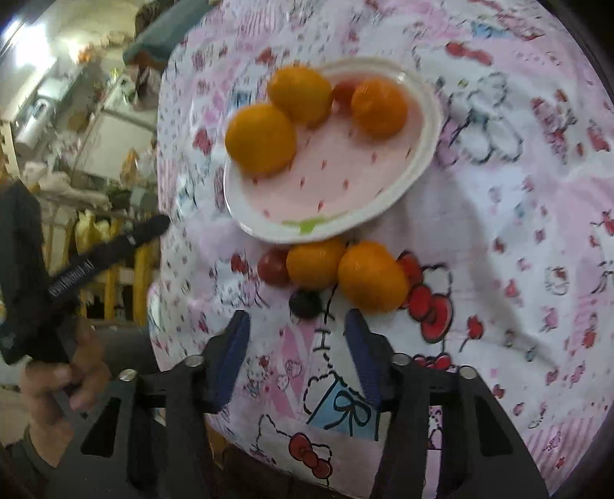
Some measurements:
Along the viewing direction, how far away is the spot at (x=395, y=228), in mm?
~145 mm
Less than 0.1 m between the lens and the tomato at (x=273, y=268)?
no
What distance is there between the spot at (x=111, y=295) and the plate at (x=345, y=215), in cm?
~167.8 cm
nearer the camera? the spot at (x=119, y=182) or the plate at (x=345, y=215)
the plate at (x=345, y=215)
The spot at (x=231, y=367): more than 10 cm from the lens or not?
no
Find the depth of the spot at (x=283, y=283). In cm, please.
~17.9 cm
